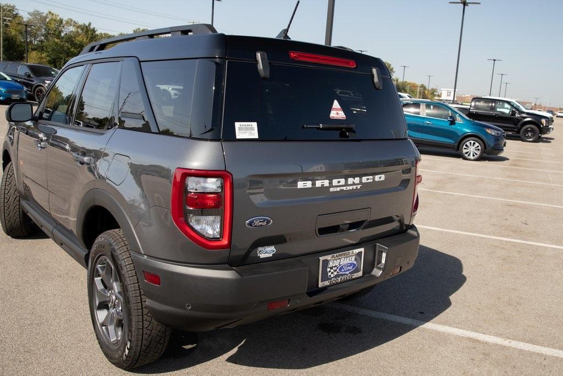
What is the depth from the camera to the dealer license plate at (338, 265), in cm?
290.6
